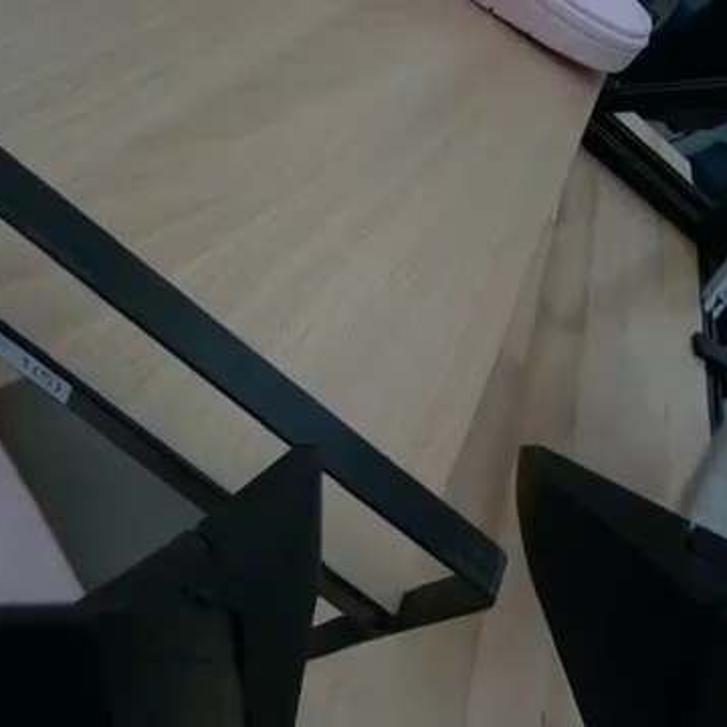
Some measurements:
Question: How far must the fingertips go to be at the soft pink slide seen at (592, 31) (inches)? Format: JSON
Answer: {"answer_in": 12.7}

